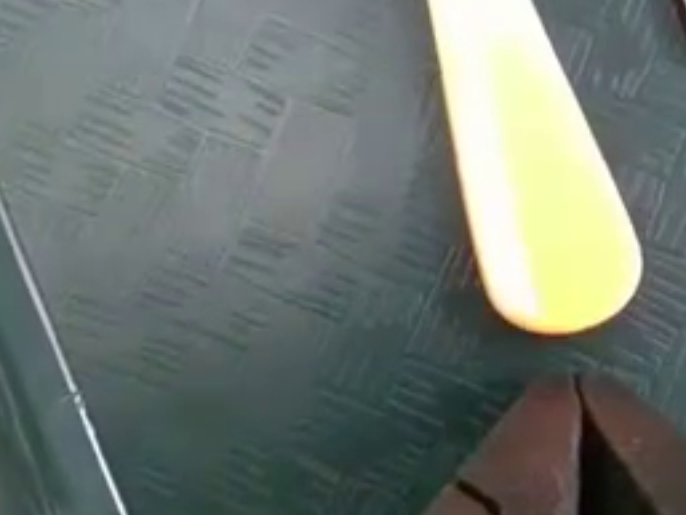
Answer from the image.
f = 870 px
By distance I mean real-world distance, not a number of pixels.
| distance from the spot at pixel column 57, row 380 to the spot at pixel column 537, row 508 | 7.2 centimeters |
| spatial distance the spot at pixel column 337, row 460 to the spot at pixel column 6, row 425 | 4.1 centimeters |
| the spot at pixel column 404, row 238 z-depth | 11.4 centimeters |
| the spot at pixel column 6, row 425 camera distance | 11.7 centimeters |
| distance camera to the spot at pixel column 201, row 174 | 11.8 centimeters |
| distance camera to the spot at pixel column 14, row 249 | 12.0 centimeters |
